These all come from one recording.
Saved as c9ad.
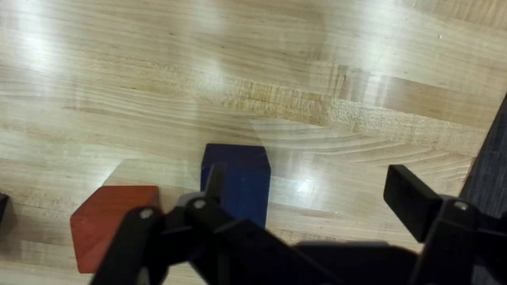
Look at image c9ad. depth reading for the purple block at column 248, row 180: 207 mm
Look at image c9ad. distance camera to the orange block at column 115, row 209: 216 mm
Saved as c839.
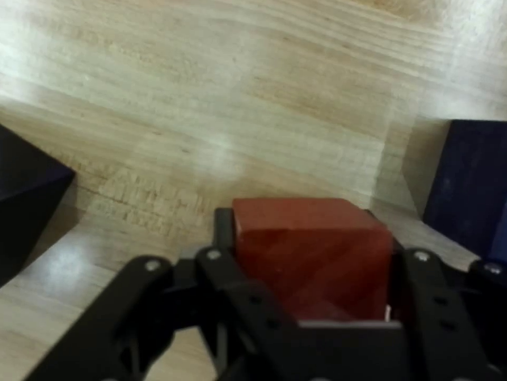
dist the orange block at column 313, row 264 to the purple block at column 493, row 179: 76 mm
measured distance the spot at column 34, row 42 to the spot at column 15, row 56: 11 mm
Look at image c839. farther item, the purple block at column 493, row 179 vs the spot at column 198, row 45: the spot at column 198, row 45
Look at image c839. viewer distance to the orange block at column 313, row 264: 135 mm
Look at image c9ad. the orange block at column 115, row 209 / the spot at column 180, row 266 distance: 102 mm
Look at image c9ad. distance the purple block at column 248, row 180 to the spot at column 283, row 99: 76 mm
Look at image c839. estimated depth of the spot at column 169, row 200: 189 mm
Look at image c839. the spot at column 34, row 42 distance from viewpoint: 173 mm
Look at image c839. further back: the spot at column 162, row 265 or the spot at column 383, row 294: the spot at column 383, row 294
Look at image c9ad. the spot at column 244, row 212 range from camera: 215 mm
